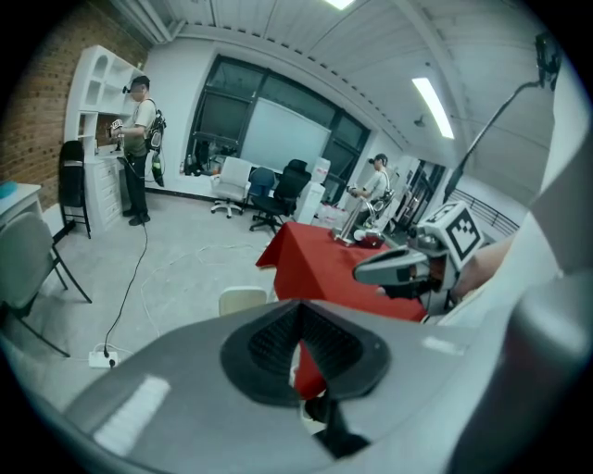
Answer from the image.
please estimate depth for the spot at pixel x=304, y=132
246.8 centimeters.

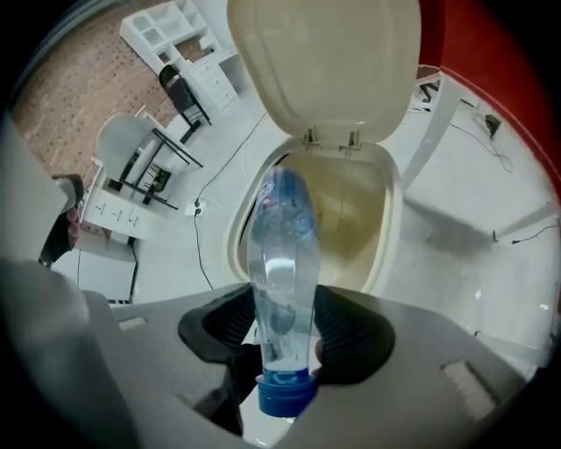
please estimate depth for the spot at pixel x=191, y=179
102.2 centimeters.

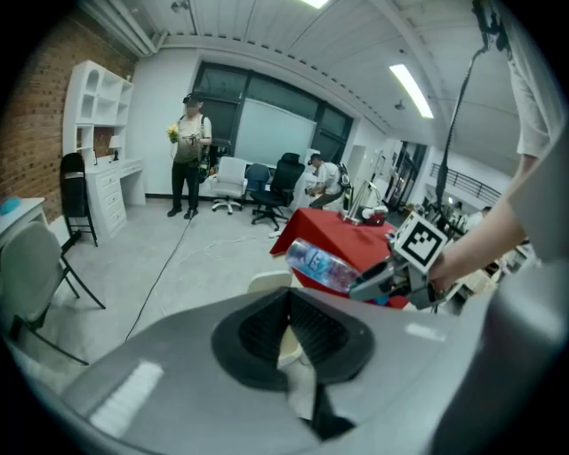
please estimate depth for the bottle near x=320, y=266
25.9 centimeters.

